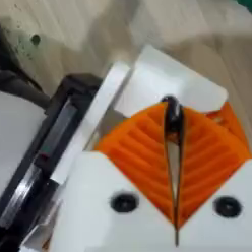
point 157,147 camera distance = 0.147 m
point 209,222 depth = 0.108 m
point 228,40 camera distance = 0.354 m
additional distance point 82,80 beyond point 194,134 = 0.044 m
point 43,204 depth from viewpoint = 0.217 m
